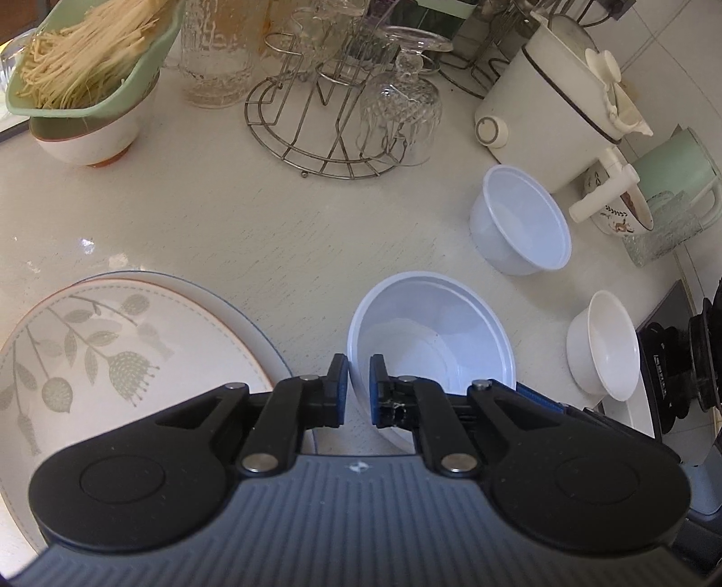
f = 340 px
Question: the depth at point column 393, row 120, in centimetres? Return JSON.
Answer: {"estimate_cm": 23.8}

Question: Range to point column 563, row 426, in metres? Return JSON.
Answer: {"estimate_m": 0.066}

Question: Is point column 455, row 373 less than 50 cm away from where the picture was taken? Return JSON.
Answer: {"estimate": true}

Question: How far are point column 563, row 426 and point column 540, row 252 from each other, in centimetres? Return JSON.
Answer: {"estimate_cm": 29.2}

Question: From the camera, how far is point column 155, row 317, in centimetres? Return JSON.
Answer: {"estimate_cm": 15.6}

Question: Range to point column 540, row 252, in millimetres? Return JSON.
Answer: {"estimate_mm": 314}

